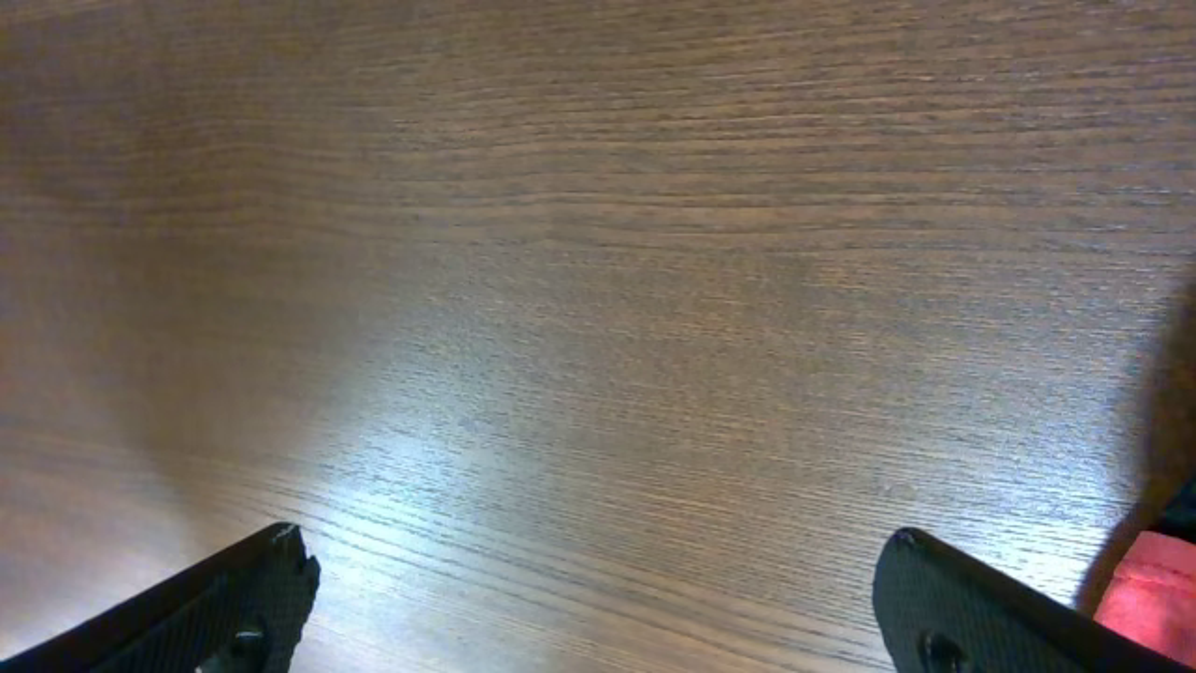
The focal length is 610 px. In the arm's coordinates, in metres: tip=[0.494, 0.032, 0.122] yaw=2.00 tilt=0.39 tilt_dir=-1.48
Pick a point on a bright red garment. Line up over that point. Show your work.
Bright red garment: pixel (1148, 604)
Going straight down, the gripper lands at: (732, 331)
Gap right in the image: about 0.126 m
Gap up in the image: about -0.065 m
Image right, in the arm's axes = (cos(yaw), sin(yaw)) = (cos(2.00), sin(2.00)) = (-0.416, 0.909)
Image up, in the arm's axes = (-sin(yaw), cos(yaw)) = (-0.909, -0.416)
Move = gap right * image right + gap up * image up = 0.126 * (-0.416, 0.909) + (-0.065) * (-0.909, -0.416) = (0.007, 0.142) m
Target = tip + move = (0.494, 0.032) + (0.007, 0.142) = (0.501, 0.174) m
Distance to move = sqrt(0.007^2 + 0.142^2) = 0.142 m
Lined up already (within 0.02 m)? 0.142 >= 0.02, so no
